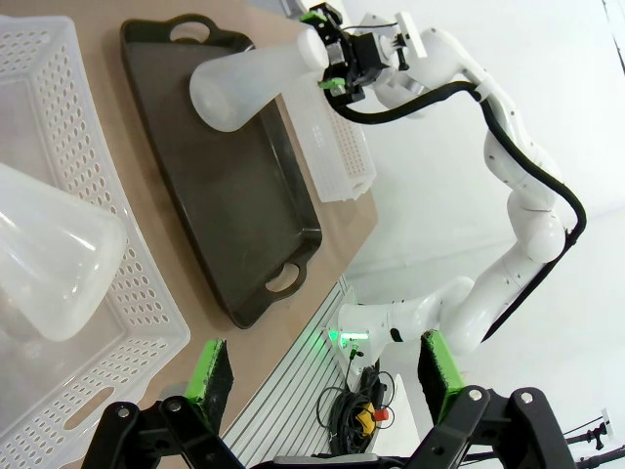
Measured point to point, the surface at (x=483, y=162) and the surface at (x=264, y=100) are 54.2 inches apart.
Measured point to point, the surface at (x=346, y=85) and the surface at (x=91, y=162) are 13.5 inches apart.
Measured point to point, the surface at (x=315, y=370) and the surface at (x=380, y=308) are 11.0 inches apart.
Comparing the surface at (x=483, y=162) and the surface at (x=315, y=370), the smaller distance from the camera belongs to the surface at (x=315, y=370).
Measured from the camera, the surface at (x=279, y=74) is 15.2 inches away.
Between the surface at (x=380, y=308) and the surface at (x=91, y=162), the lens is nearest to the surface at (x=91, y=162).
